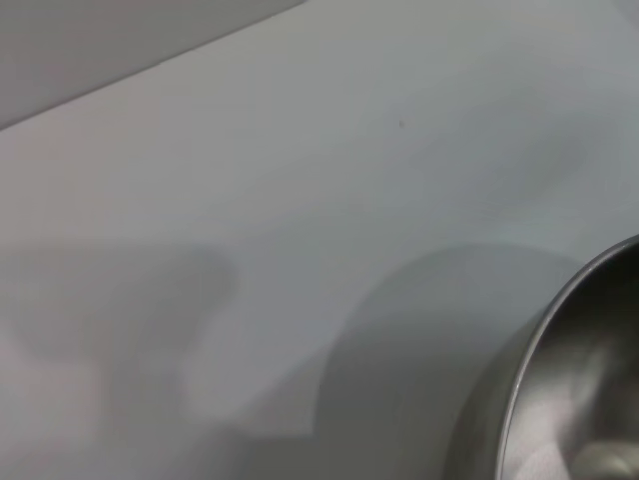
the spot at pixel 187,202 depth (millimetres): 309
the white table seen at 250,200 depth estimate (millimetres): 315
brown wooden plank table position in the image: Not in the image
